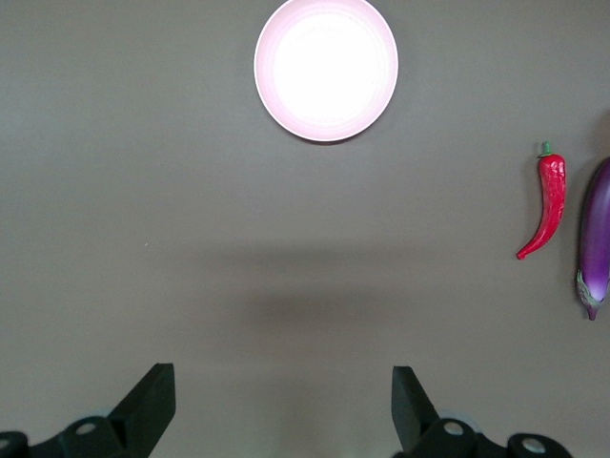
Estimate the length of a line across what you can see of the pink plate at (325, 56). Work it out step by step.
Physical size ≈ 19.7 cm
Edge pixels: (254, 70), (396, 70)
Apparent size = 396 - 254 = 142 px
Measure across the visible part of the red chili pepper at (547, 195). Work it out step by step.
Physical size ≈ 13.9 cm
Edge pixels: (536, 249), (557, 155)
Apparent size = sqrt((557 - 536)^2 + (249 - 155)^2) = 96 px
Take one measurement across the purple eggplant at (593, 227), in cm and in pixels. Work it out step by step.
Physical size ≈ 21.7 cm
Edge pixels: (593, 177), (593, 319)
Apparent size = 319 - 177 = 142 px
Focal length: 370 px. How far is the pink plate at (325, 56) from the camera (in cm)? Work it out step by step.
Depth = focal length * physical size / apparent size = 370 * 19.7 / 142 = 51.3 cm
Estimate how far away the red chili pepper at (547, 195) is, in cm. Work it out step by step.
Depth = focal length * physical size / apparent size = 370 * 13.9 / 96 = 53.6 cm
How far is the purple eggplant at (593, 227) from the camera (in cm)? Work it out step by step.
Depth = focal length * physical size / apparent size = 370 * 21.7 / 142 = 56.5 cm
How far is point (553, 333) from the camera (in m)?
0.59
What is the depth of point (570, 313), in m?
0.58
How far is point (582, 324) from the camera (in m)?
0.58
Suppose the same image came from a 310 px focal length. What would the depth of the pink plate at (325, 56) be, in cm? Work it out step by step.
Depth = focal length * physical size / apparent size = 310 * 19.7 / 142 = 43.0 cm
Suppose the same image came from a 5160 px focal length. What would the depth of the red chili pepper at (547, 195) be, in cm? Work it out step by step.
Depth = focal length * physical size / apparent size = 5160 * 13.9 / 96 = 747.1 cm
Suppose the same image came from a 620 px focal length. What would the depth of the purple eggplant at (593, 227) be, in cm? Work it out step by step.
Depth = focal length * physical size / apparent size = 620 * 21.7 / 142 = 94.7 cm
